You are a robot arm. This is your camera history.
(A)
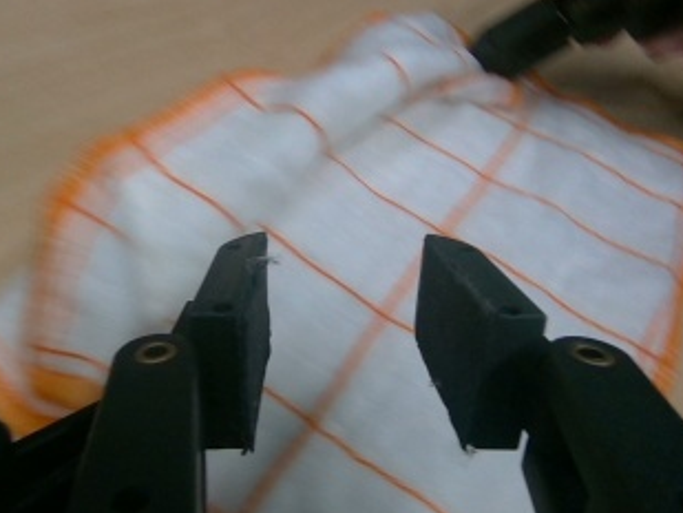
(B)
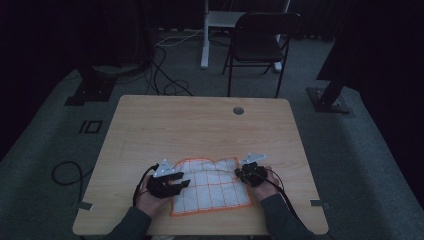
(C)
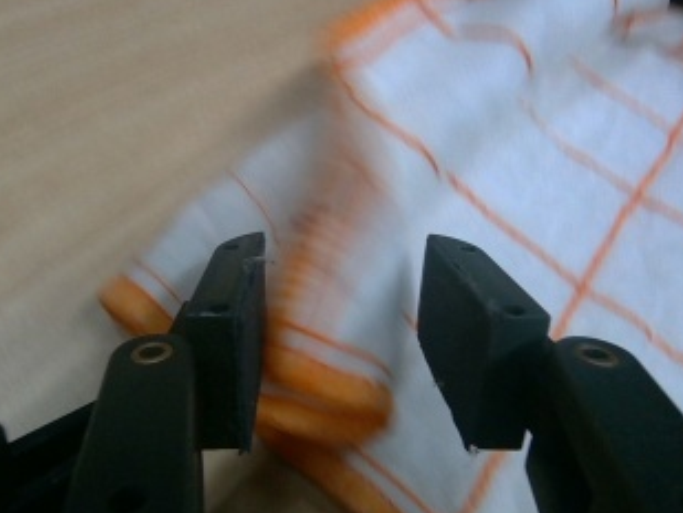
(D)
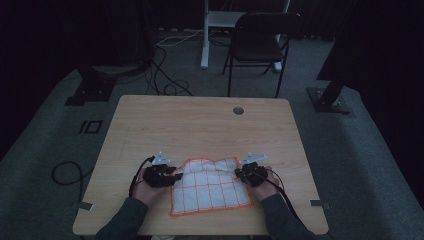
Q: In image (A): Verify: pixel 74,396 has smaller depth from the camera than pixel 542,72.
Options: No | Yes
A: Yes
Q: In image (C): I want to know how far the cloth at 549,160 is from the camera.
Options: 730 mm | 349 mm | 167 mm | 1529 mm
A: 167 mm
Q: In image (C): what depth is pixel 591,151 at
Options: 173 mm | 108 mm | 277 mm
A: 173 mm
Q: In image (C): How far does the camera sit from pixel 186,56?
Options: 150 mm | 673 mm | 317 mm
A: 150 mm
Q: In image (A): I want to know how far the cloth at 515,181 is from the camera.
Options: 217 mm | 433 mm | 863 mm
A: 217 mm
